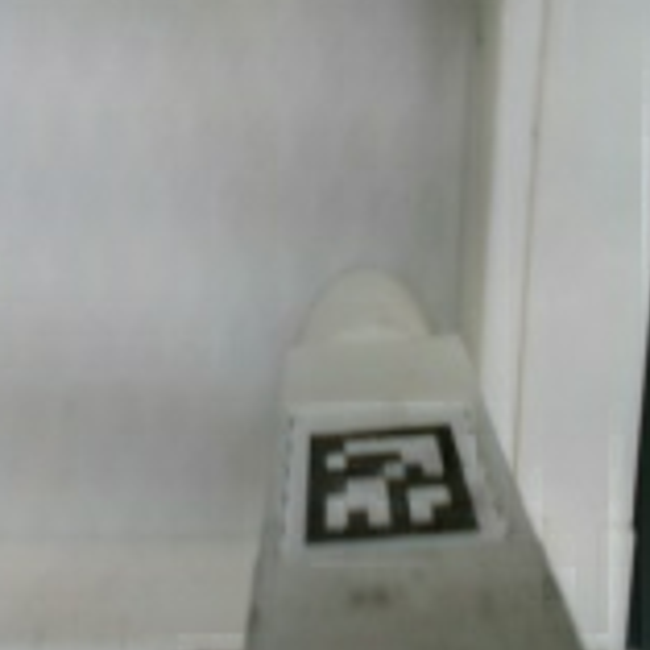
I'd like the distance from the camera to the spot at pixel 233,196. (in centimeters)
14.1

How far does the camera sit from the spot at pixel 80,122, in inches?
5.6

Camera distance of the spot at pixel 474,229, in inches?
4.8

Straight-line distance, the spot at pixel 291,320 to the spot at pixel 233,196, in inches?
0.8

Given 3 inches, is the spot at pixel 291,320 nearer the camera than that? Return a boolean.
false

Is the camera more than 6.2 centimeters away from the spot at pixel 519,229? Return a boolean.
true

